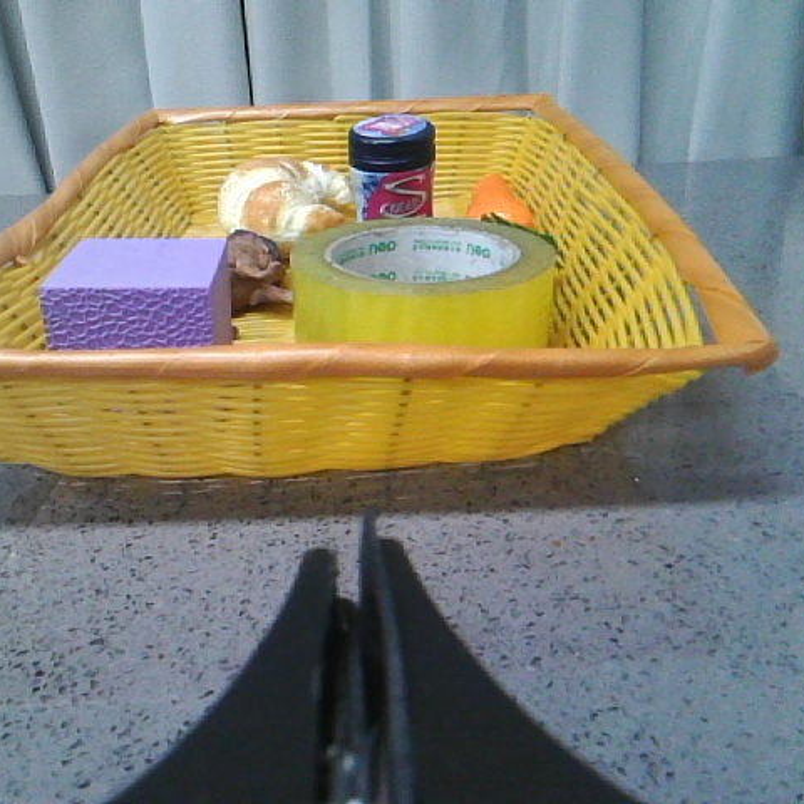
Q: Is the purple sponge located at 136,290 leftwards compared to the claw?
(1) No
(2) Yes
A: 2
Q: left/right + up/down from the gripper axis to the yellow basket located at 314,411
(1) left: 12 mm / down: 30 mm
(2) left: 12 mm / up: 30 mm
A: 1
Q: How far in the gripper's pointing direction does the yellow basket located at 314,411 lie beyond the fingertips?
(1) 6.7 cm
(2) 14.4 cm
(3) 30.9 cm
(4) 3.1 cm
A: 2
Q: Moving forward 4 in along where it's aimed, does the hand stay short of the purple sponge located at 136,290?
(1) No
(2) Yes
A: 2
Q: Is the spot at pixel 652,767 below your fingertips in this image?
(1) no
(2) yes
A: 2
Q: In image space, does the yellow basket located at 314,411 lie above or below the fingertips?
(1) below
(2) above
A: 2
